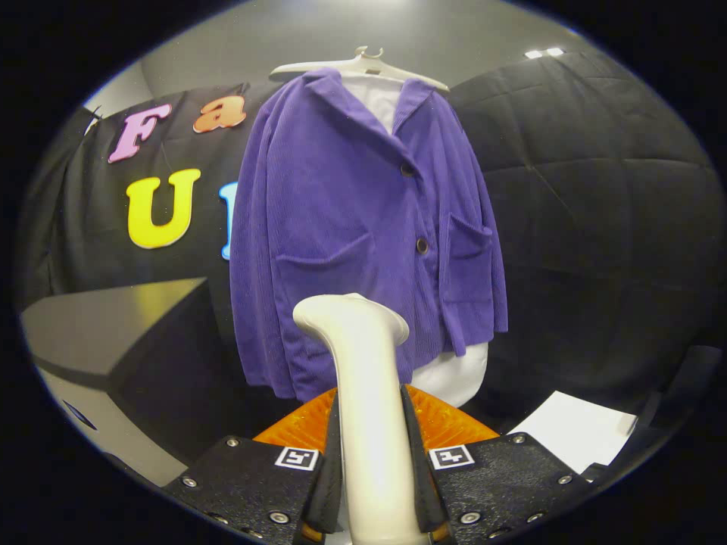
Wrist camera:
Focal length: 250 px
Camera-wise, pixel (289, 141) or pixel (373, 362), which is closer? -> pixel (373, 362)
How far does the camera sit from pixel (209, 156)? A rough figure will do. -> 0.72 metres
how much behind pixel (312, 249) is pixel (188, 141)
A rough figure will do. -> 0.37 metres
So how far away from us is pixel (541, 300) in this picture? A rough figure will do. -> 0.62 metres
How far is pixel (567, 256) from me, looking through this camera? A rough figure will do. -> 0.53 metres
